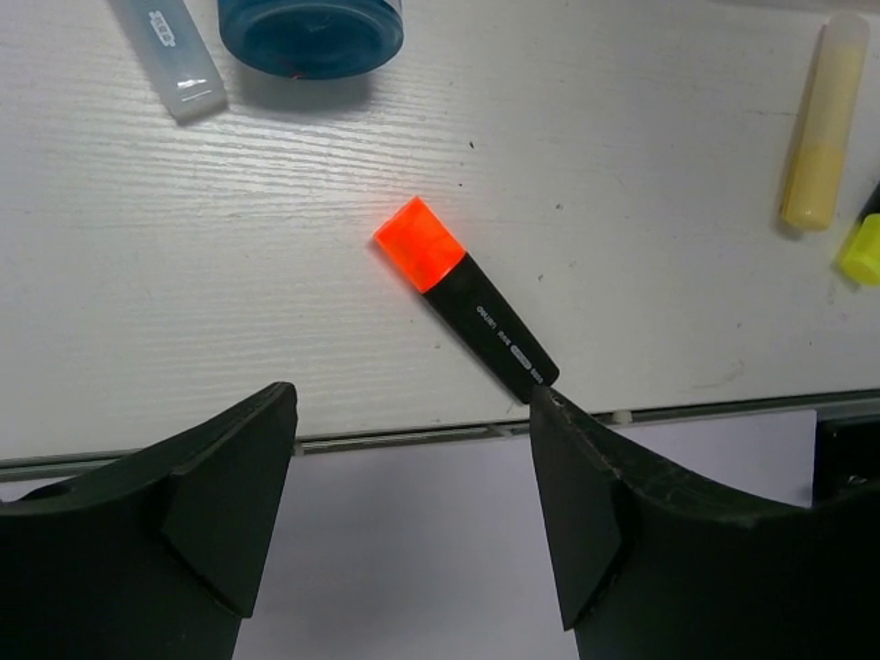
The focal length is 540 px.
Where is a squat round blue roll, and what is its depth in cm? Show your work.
Pixel: (316, 40)
Endpoints: (223, 39), (402, 39)
Span in pixels = 402 - 223 = 179 px
Real span ≈ 6.2 cm
Depth = focal length · real span / span in pixels = 540 · 6.2 / 179 = 18.7 cm
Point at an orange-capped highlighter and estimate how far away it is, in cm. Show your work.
Pixel: (417, 241)
Endpoints: (447, 321), (491, 283)
Span in pixels = √((491 - 447)² + (321 - 283)²) = 58 px
Real span ≈ 2.6 cm
Depth = focal length · real span / span in pixels = 540 · 2.6 / 58 = 24.2 cm
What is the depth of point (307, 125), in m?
0.225
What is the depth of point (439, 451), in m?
0.246
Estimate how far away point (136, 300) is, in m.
0.211
